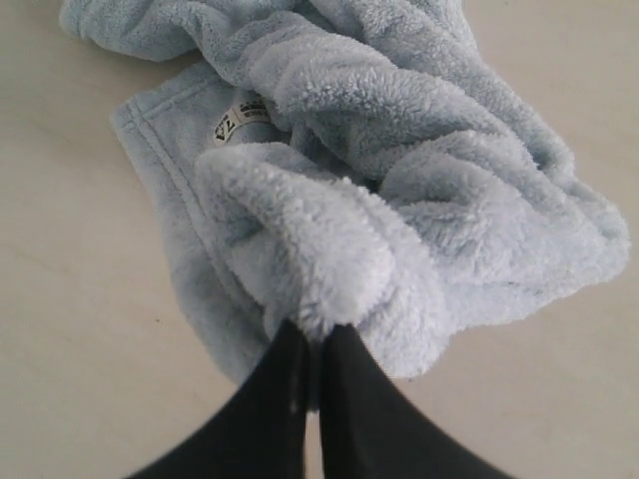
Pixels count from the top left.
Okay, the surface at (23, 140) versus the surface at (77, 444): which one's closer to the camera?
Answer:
surface at (77, 444)
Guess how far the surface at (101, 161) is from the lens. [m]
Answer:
0.320
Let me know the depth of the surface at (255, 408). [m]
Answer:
0.076
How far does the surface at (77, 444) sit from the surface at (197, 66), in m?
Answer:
0.235
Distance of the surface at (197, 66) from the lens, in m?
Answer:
0.313
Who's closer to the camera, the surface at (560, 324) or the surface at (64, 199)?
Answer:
surface at (560, 324)
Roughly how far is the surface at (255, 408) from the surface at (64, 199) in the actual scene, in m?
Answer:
0.289
